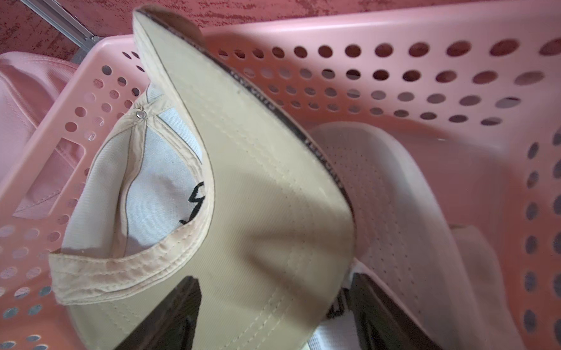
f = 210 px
Operator: Can you tell how far pixel (450, 135) is from the camera? (in inches) Just the number.
Robot: 5.6
Operator: By how much does the camera's distance to pixel (369, 111) exceed its distance to pixel (261, 111)? (in inches) Just the number.
Robot: 2.4
Operator: How far away does pixel (418, 127) sit from the point where this was shot? (in inches) Just the number.
Robot: 5.7
Operator: Does pixel (274, 39) sit beyond the 2.6 inches mark from the camera?
Robot: yes
Operator: Say which is nearer to the lens: pixel (184, 49) or pixel (105, 222).
Robot: pixel (184, 49)
